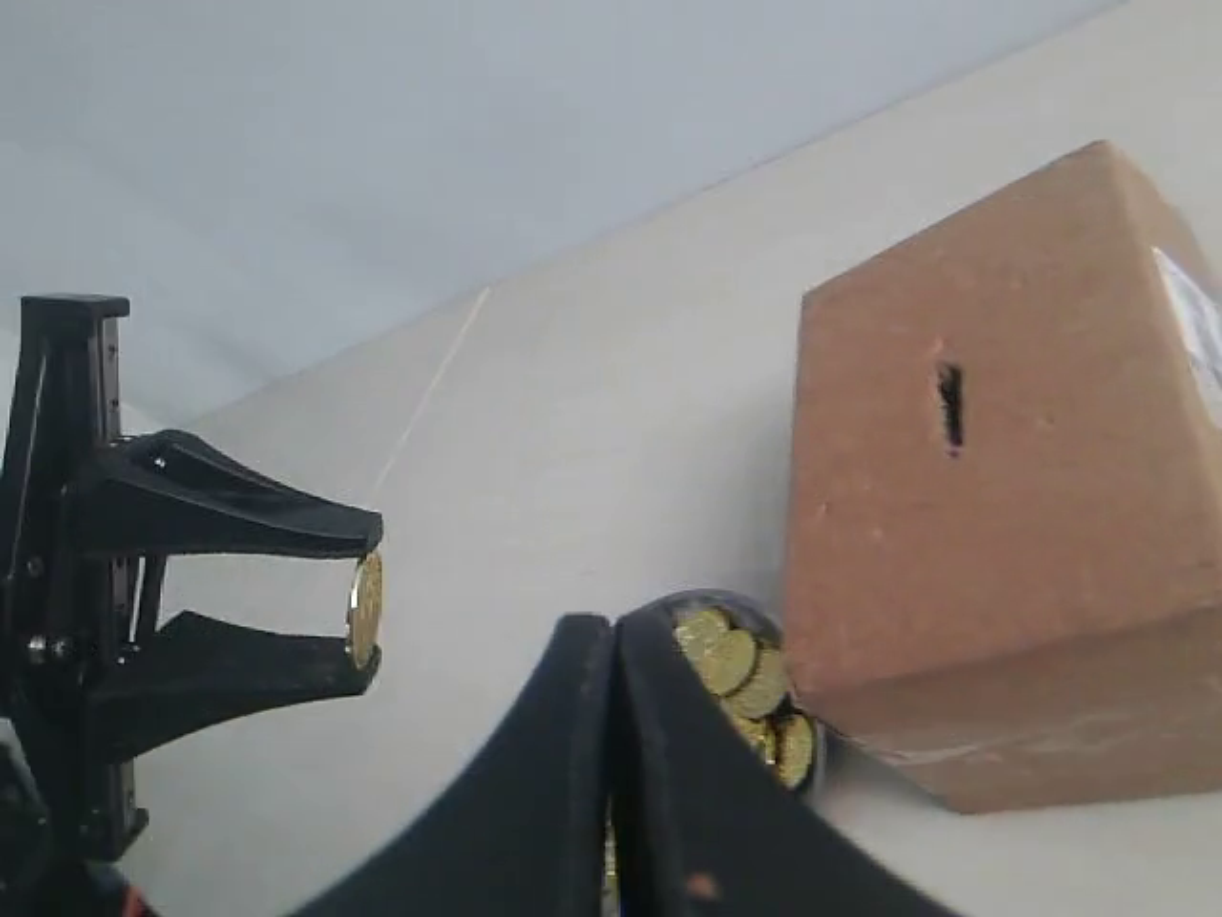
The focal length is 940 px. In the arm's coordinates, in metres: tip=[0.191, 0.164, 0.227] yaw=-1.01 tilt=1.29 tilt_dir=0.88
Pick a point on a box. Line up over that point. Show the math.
Box: pixel (1003, 564)
Going straight down, the gripper lands: below the image
Offset right in the image: about 0.003 m
Offset up in the image: about 0.100 m
Image right, in the arm's axes = (cos(yaw), sin(yaw)) = (cos(-1.01), sin(-1.01)) = (0.532, -0.847)
Image up, in the arm's axes = (-sin(yaw), cos(yaw)) = (0.847, 0.532)
Move = offset right * image right + offset up * image up = 0.003 * (0.532, -0.847) + 0.100 * (0.847, 0.532) = (0.086, 0.051) m
Goal = tip + move = (0.191, 0.164) + (0.086, 0.051) = (0.277, 0.215) m
Length of the move = sqrt(0.086^2 + 0.051^2) = 0.100 m
Lined up before moving (within 0.02 m)? 0.100 >= 0.02, so no
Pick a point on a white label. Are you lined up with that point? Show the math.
White label: pixel (1198, 314)
Going straight down, the gripper lands: below the image
Offset right in the image: about 0.076 m
Offset up in the image: about 0.172 m
Image right, in the arm's axes = (cos(yaw), sin(yaw)) = (cos(-1.01), sin(-1.01)) = (0.532, -0.847)
Image up, in the arm's axes = (-sin(yaw), cos(yaw)) = (0.847, 0.532)
Move = offset right * image right + offset up * image up = 0.076 * (0.532, -0.847) + 0.172 * (0.847, 0.532) = (0.186, 0.027) m
Goal = tip + move = (0.191, 0.164) + (0.186, 0.027) = (0.377, 0.191) m
Length of the move = sqrt(0.186^2 + 0.027^2) = 0.188 m
Lined up (within 0.02 m)? 0.188 >= 0.02, so no
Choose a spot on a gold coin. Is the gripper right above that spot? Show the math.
Gold coin: pixel (757, 698)
Going straight down, the gripper lands: below the image
Offset right in the image: about -0.152 m
Offset up in the image: about 0.155 m
Image right, in the arm's axes = (cos(yaw), sin(yaw)) = (cos(-1.01), sin(-1.01)) = (0.532, -0.847)
Image up, in the arm's axes = (-sin(yaw), cos(yaw)) = (0.847, 0.532)
Move = offset right * image right + offset up * image up = -0.152 * (0.532, -0.847) + 0.155 * (0.847, 0.532) = (0.050, 0.211) m
Goal = tip + move = (0.191, 0.164) + (0.050, 0.211) = (0.241, 0.375) m
Length of the move = sqrt(0.050^2 + 0.211^2) = 0.217 m
Lined up (within 0.02 m)? 0.217 >= 0.02, so no
